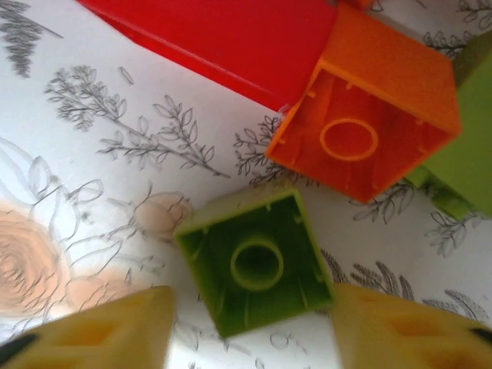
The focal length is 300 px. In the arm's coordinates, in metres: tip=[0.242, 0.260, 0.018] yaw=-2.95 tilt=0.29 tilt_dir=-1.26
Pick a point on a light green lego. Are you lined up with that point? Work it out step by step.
Light green lego: pixel (254, 265)
Going straight down, the gripper lands at: (252, 298)
Offset right in the picture ≈ 0.001 m
Offset up in the picture ≈ 0.014 m
Picture right, in the arm's axes = (cos(yaw), sin(yaw)) = (cos(-2.95), sin(-2.95)) = (-0.982, -0.190)
Picture up, in the arm's axes = (-sin(yaw), cos(yaw)) = (0.190, -0.982)
Move = offset right × picture right + offset up × picture up = 0.001 × (-0.982, -0.190) + 0.014 × (0.190, -0.982) = (0.002, -0.014) m
Target = tip + move = (0.242, 0.260) + (0.002, -0.014) = (0.244, 0.246) m
Length of the move = √(0.002² + (-0.014)²) = 0.014 m
Lined up (within 0.02 m)? 0.014 < 0.02, so yes
